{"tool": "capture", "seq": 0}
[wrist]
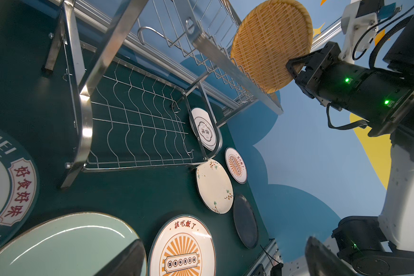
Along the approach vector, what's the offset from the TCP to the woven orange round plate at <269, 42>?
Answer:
Approximately 33.6 centimetres.
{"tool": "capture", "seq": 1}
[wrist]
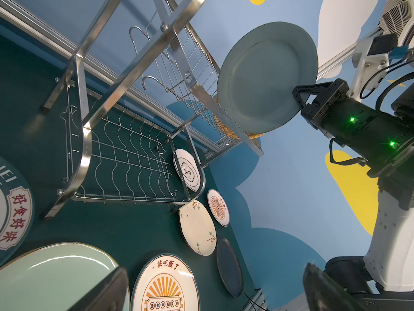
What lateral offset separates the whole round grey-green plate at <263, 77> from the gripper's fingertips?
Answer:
About 10.1 centimetres to the right.
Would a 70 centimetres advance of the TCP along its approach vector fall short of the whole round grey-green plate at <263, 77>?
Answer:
no
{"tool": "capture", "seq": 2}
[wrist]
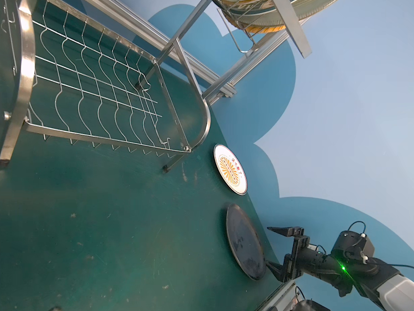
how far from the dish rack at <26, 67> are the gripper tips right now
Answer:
That's about 22.8 centimetres.
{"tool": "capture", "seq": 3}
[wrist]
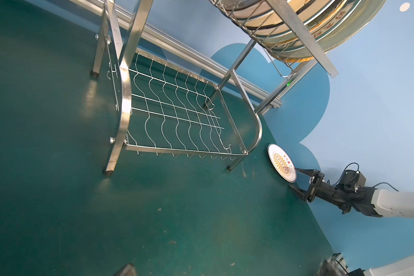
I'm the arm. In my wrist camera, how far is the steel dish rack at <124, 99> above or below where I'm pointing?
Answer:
That's 5.0 centimetres up, gripper frame.
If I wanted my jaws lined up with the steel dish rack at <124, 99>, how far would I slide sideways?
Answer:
Estimate: 13.0 centimetres to the left.
